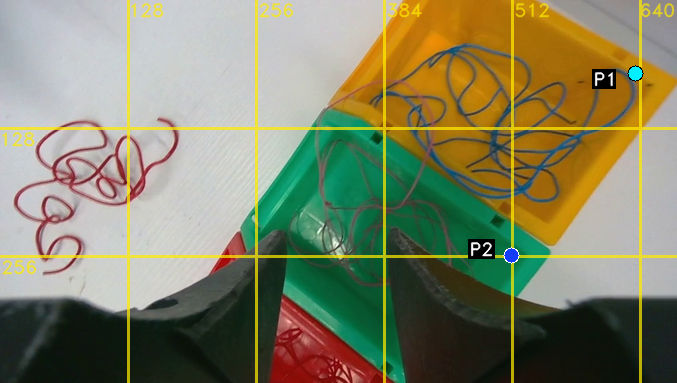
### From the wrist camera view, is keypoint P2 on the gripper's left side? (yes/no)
No

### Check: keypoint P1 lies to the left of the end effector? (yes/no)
No

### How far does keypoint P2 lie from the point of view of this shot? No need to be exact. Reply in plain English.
Keypoint P2 appears at a camera distance of 22 centimeters.

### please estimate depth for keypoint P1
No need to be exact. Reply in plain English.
Keypoint P1 lies at roughly 20 centimeters from the camera.

